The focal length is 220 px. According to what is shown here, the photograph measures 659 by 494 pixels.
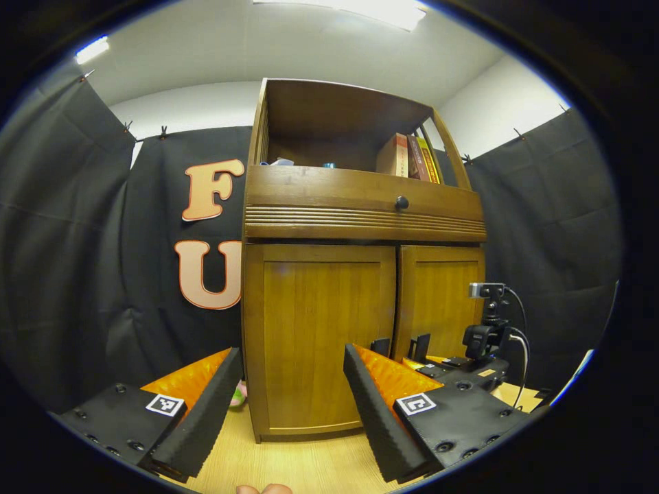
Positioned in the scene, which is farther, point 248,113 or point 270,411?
point 248,113

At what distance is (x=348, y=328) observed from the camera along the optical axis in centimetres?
37.4

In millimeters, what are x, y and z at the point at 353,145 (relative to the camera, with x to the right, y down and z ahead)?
(118, -489, 849)

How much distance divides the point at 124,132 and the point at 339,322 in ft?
4.253

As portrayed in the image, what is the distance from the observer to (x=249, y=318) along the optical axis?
1.084 feet

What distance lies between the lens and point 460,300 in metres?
0.427

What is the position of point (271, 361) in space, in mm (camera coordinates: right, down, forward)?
(-94, 231, 331)

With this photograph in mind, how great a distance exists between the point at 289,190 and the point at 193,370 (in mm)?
341

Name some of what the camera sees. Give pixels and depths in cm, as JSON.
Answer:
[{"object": "shoe cabinet", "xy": [360, 275], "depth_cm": 39.3}]

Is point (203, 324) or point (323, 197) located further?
point (203, 324)

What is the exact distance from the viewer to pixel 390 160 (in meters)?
0.683

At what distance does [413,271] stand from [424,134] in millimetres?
636

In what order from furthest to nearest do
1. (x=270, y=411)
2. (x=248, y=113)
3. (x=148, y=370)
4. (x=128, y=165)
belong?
(x=248, y=113) → (x=128, y=165) → (x=148, y=370) → (x=270, y=411)

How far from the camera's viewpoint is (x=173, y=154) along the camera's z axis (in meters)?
0.806

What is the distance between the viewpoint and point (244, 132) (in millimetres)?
928

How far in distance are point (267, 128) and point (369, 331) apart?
78.2 cm

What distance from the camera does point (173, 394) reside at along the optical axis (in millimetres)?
61

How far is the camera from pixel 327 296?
1.225 ft
